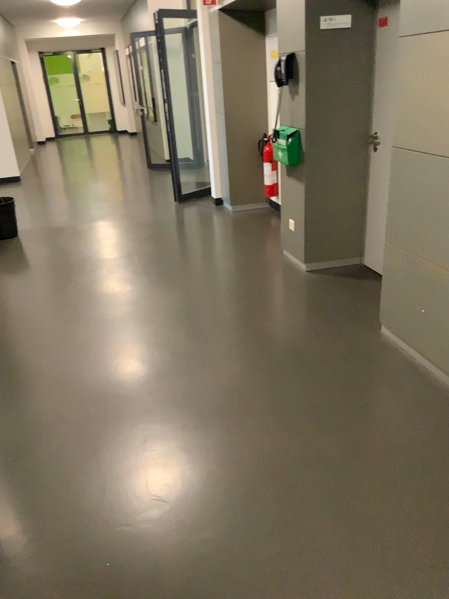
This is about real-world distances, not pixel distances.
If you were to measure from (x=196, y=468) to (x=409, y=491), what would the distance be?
2.74 feet

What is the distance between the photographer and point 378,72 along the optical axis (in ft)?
10.9

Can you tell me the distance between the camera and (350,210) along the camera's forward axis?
384 centimetres

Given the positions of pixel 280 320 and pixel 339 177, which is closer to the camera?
pixel 280 320

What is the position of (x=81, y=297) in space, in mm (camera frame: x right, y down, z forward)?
(-1087, 32, 3805)

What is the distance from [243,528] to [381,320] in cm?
156

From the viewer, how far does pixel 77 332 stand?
3.27 meters

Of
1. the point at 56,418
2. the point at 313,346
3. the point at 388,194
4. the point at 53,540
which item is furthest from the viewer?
the point at 313,346

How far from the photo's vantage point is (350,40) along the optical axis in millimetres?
3359

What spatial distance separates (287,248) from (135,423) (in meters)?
2.26

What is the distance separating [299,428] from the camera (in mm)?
2250

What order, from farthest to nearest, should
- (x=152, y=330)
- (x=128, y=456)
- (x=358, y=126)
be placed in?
1. (x=358, y=126)
2. (x=152, y=330)
3. (x=128, y=456)

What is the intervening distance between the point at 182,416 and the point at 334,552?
3.15ft

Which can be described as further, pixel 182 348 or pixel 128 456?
pixel 182 348

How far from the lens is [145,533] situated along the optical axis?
69.8 inches

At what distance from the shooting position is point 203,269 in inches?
164

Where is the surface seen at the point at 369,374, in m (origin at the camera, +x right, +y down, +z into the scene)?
(0.77, 0.43, 2.60)

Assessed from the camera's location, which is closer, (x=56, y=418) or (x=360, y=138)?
(x=56, y=418)

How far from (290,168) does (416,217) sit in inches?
60.1

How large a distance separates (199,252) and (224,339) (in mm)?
1645

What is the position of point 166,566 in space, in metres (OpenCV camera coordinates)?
(-0.19, 0.91, 1.65)

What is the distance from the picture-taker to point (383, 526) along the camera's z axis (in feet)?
5.70

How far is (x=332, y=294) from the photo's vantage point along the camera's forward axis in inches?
140
